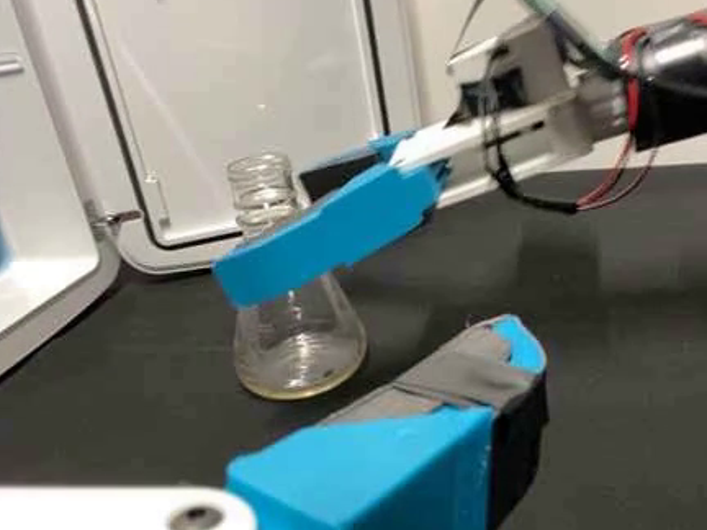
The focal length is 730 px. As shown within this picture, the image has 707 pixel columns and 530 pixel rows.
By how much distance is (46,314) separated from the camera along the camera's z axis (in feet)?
1.844

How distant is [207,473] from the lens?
37.9cm

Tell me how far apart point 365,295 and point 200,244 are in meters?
0.171

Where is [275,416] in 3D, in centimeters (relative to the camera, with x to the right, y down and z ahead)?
(-4.3, 8.5, 41.5)

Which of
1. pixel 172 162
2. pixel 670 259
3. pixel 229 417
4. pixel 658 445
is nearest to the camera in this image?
pixel 658 445

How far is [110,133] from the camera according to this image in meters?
0.597

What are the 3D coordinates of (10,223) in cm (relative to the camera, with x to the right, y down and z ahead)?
(-28.4, -3.5, 63.7)

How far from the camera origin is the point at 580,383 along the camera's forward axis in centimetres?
39.1

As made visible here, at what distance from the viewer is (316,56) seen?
599mm

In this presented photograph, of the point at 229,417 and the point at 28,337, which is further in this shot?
the point at 28,337

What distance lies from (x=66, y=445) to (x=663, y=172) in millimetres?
553

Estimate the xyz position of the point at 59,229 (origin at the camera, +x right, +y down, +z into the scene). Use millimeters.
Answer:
(-241, -29, 627)

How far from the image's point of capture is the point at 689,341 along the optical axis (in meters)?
0.410

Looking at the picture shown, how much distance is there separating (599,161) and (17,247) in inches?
21.38

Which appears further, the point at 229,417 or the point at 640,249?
the point at 640,249

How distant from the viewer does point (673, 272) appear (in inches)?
19.30

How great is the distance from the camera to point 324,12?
1.925 ft

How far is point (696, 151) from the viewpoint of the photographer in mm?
690

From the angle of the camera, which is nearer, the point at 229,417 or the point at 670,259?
the point at 229,417

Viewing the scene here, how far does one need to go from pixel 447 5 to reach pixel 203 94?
26.3cm

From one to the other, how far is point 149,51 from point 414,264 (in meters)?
0.262

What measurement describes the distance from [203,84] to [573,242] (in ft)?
1.048

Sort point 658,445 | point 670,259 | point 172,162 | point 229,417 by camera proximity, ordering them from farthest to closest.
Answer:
point 172,162, point 670,259, point 229,417, point 658,445
